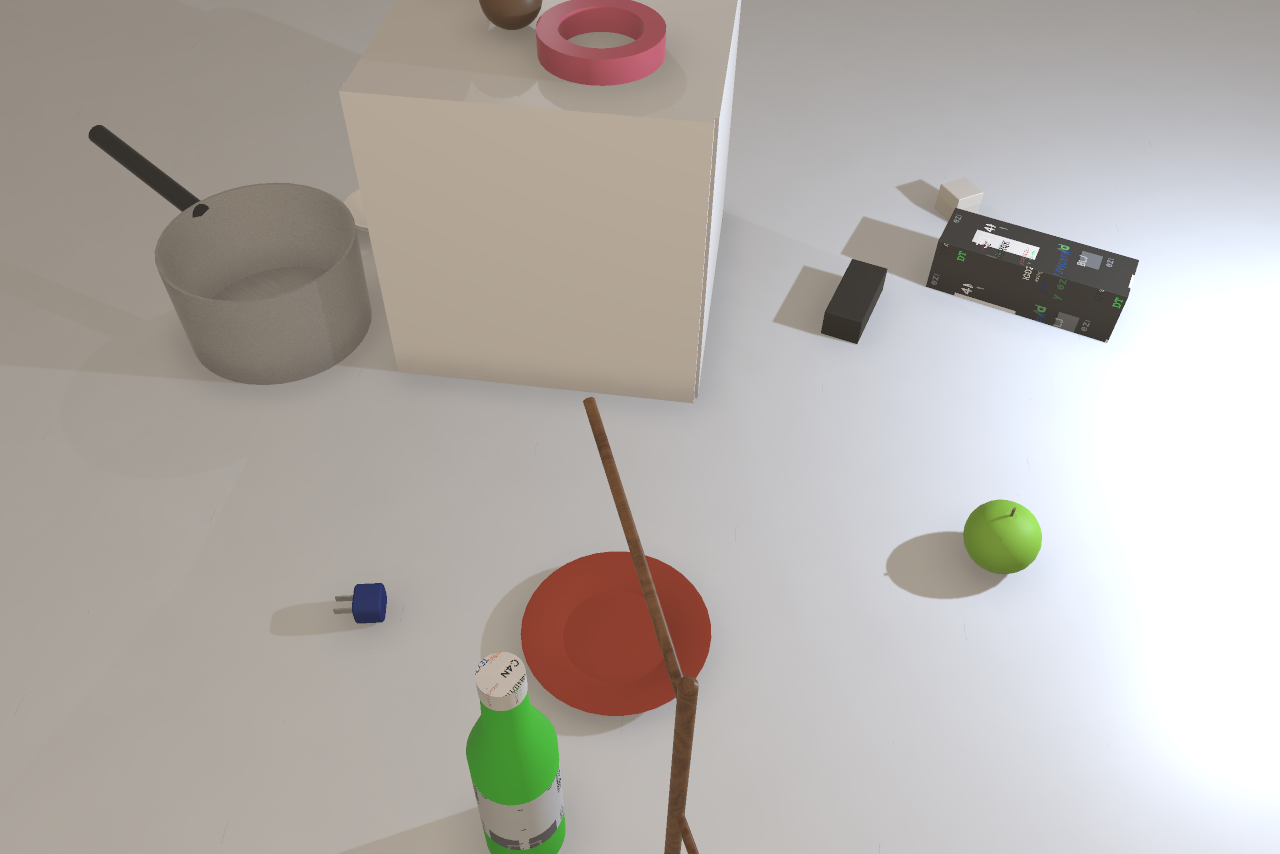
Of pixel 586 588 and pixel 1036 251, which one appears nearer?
pixel 586 588

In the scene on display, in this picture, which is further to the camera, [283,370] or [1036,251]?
[1036,251]

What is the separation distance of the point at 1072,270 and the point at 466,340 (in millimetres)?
654

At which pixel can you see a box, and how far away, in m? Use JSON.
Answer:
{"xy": [854, 301], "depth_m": 1.168}

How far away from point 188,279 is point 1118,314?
1.00 meters

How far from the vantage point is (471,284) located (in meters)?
1.03

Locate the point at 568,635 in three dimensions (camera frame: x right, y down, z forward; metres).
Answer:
(-0.061, 0.178, 0.910)

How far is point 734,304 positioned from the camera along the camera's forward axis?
1211mm

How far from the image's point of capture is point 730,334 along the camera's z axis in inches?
46.33

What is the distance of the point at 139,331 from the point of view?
1166 mm

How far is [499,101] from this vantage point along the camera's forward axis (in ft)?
2.89

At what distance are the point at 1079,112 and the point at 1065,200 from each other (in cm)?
22.5

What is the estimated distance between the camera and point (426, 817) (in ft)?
2.64

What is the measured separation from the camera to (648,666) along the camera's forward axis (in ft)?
2.92

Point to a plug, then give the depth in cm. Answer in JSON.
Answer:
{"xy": [365, 603], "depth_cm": 90.2}

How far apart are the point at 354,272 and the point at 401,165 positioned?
0.20 metres

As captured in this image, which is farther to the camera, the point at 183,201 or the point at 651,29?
the point at 183,201

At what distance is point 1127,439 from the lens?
1.08 metres

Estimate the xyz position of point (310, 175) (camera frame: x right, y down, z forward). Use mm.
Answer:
(-424, -324, 1371)
